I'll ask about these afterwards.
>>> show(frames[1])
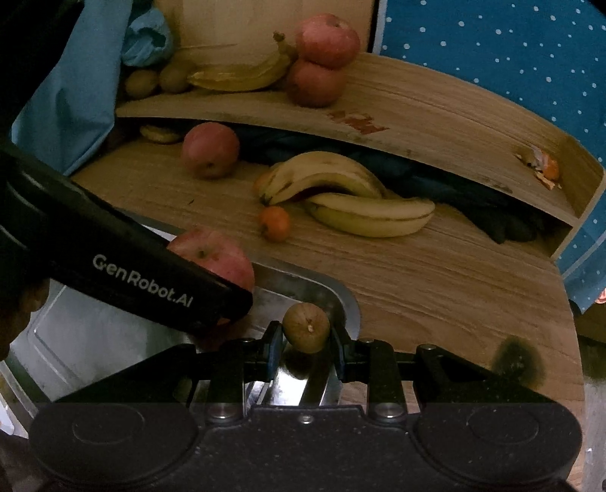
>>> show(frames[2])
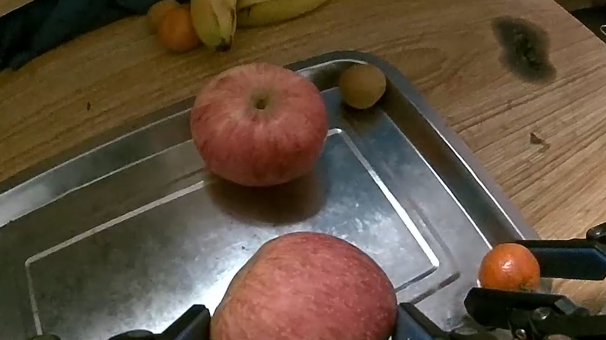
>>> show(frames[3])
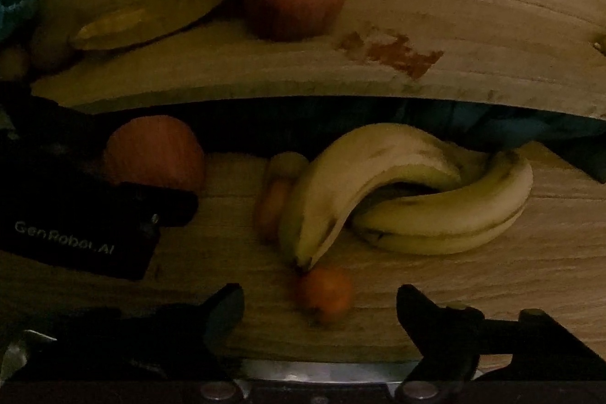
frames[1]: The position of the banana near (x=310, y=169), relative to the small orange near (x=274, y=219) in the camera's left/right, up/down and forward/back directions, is 2.9 centimeters right, 4.7 centimeters up and 1.5 centimeters forward.
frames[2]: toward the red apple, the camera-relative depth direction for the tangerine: closer
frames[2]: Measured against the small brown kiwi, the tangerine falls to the left in the image.
